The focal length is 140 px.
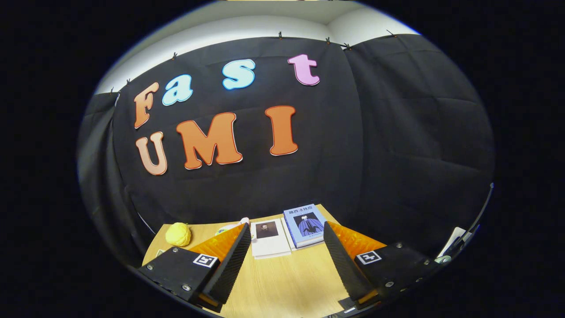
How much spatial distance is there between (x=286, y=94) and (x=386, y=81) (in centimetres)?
67.3

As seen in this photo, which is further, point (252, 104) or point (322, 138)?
point (322, 138)

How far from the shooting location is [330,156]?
0.891 m

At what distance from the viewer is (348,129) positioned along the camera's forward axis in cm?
87.8

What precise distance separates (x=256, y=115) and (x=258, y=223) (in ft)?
2.152

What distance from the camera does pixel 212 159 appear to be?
2.418ft

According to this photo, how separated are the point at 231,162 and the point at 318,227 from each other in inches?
22.89

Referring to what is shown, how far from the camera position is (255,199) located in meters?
0.851

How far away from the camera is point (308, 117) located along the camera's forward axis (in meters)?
0.802

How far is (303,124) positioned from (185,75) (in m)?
0.839

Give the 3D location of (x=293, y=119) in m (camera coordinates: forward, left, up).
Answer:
(0.785, -0.040, 0.292)

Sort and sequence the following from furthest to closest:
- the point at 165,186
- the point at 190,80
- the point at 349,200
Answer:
the point at 349,200, the point at 165,186, the point at 190,80

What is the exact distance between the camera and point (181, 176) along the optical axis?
0.713 meters

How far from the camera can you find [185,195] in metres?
0.745

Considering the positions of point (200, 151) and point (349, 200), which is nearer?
point (200, 151)

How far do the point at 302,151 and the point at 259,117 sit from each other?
334 millimetres

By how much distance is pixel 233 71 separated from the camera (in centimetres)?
63.1

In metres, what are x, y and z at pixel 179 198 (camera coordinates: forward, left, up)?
(0.739, 0.699, -0.257)

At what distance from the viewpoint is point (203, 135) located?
689 mm

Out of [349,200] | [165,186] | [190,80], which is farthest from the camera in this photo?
[349,200]

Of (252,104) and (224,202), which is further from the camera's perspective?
(224,202)

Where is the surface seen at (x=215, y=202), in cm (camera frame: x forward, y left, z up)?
(79.9, 44.3, -27.2)

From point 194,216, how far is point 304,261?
2.572ft
